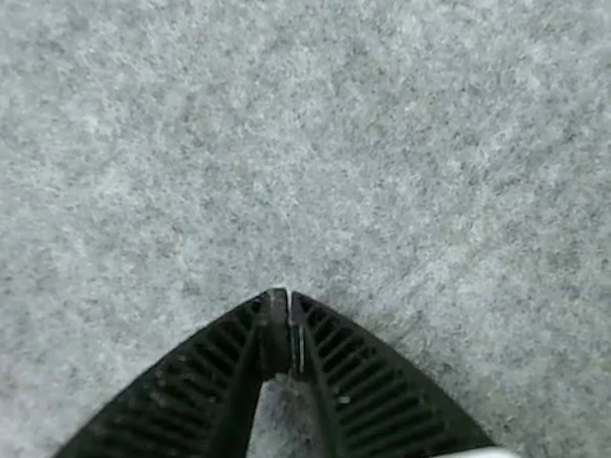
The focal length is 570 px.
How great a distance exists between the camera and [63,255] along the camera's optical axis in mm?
131

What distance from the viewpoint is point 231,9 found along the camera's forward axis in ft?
0.46

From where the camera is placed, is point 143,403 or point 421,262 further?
point 421,262

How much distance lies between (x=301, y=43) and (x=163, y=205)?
52mm

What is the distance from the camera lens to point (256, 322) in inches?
4.48

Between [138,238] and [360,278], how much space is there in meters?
0.05

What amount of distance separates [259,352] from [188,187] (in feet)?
0.14

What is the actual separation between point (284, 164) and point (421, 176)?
1.29 inches

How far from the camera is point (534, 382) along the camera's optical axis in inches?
5.08

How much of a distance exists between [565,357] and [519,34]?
0.255 feet

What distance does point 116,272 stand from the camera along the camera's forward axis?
0.13m

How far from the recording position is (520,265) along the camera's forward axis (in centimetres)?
13.2

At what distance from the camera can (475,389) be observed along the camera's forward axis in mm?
129

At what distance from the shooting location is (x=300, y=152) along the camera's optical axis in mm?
134

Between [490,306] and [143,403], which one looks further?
[490,306]

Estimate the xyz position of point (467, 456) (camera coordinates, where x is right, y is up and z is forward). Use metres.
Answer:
(0.022, -0.031, 0.079)

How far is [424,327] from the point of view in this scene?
13.0 cm

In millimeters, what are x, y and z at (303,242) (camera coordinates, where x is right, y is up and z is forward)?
(-1, -3, 131)

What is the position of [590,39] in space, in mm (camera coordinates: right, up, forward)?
(70, 47, 138)

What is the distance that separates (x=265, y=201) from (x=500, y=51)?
68 mm
